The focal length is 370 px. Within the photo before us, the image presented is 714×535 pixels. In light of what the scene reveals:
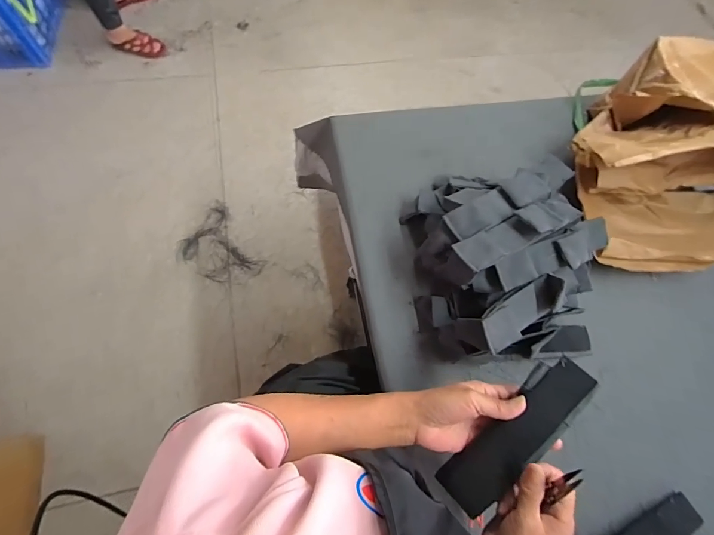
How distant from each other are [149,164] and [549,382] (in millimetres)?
1807

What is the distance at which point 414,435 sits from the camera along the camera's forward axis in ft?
1.228

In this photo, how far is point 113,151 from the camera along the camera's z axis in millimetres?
1715

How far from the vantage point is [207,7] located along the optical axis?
2.091 metres

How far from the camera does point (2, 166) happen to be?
1.691 m

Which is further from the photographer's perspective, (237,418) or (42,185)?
(42,185)

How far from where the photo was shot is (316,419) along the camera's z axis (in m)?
0.359

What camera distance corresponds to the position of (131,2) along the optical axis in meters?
2.033

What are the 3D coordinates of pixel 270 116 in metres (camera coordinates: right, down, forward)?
(-0.425, -0.747, 1.827)

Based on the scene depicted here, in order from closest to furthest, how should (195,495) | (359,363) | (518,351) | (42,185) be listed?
(195,495), (518,351), (359,363), (42,185)

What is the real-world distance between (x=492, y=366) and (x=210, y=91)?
6.253ft

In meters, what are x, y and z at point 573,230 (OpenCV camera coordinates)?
(0.302, -0.052, 0.519)

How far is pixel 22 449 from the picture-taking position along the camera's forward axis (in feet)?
3.382

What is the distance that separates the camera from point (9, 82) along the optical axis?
1.759 m

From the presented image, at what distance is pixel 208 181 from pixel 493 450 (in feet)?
5.223

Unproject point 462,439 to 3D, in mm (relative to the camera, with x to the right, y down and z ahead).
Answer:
(109, 179, 389)

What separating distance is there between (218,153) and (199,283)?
643 millimetres

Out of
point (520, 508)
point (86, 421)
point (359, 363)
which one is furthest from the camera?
point (86, 421)

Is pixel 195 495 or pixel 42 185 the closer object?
pixel 195 495

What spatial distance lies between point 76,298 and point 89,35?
56.46 inches

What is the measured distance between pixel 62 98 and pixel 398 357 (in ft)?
7.155

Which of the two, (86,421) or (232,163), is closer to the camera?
(86,421)

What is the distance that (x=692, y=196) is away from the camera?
0.644 meters
